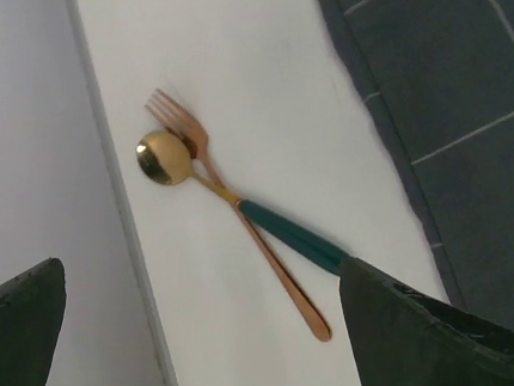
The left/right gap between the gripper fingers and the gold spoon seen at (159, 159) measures 3.2 centimeters left.
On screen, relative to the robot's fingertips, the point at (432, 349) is lower.
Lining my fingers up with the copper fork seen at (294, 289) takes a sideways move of 5.8 centimeters right.
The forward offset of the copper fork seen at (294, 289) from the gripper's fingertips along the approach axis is 7.0 centimeters.
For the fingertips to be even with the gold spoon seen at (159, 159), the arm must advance 16.7 centimeters.
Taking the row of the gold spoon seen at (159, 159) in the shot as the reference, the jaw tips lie below it.
